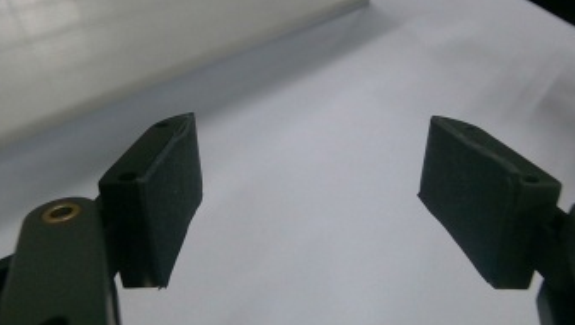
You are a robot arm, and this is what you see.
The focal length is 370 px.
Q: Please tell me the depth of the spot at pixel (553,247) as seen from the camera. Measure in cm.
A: It's about 7.1 cm away.
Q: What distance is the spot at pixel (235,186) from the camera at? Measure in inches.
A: Looks like 8.9 in.
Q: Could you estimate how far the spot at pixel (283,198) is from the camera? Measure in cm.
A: The spot at pixel (283,198) sits about 22.7 cm away.
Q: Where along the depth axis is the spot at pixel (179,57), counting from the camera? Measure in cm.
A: Close to 26.1 cm.
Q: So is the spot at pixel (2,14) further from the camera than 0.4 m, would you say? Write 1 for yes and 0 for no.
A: 0
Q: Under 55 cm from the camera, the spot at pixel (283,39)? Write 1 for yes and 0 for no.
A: 1
